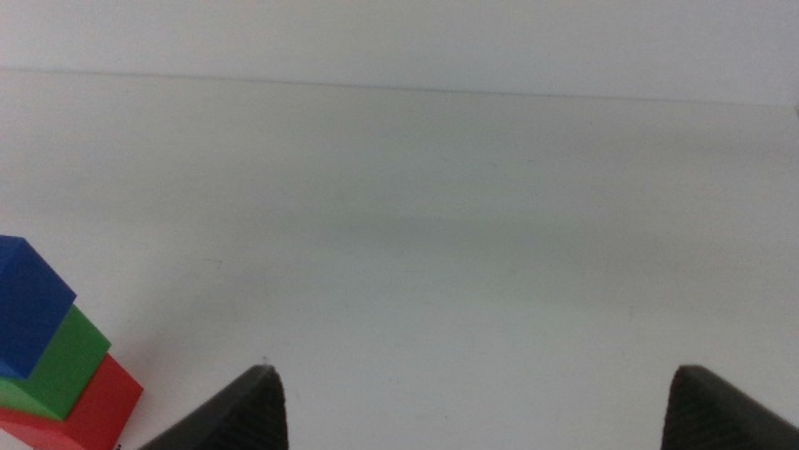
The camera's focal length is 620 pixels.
Input: Camera distance of the blue cube at [37, 296]?
Output: 12.3 in
Input: In this image, how far are the gripper's fingertips from the green cube at [42, 395]?
Output: 11.6 in
Input: gripper to the blue cube at [37, 296]: go left or go right?
Output: left
